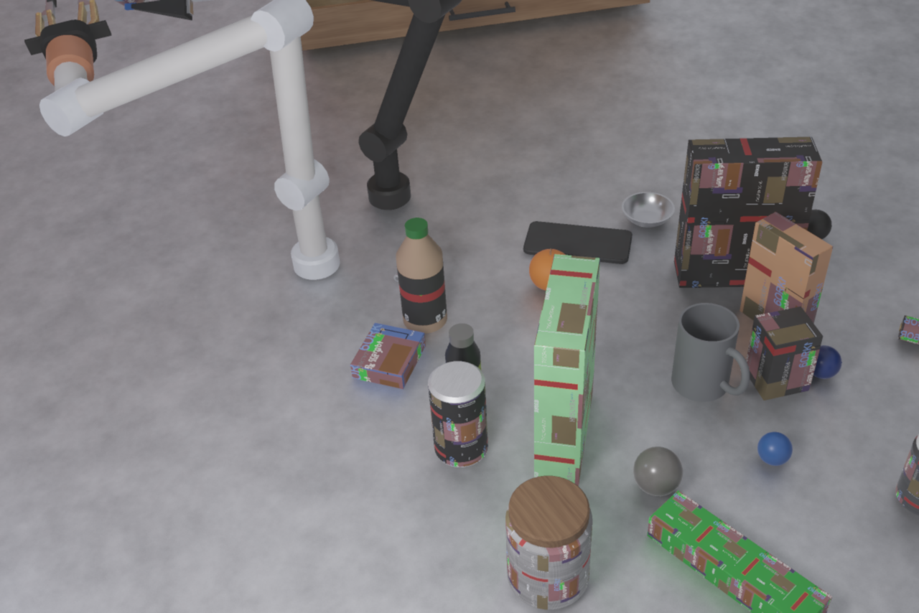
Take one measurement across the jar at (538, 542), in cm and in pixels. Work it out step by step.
True size ≈ 8.5 cm
Endpoints: (506, 542), (591, 542)
Size in pixels = 591 − 506 = 85 px
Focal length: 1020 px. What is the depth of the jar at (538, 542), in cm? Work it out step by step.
Depth = focal length × true size / size in pixels = 1020 × 8.5 / 85 = 102.0 cm
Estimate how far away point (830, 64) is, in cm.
190.1
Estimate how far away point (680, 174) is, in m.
1.661
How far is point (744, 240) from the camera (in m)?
1.391
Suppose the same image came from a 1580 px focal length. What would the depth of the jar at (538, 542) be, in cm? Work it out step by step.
Depth = focal length × true size / size in pixels = 1580 × 8.5 / 85 = 158.0 cm
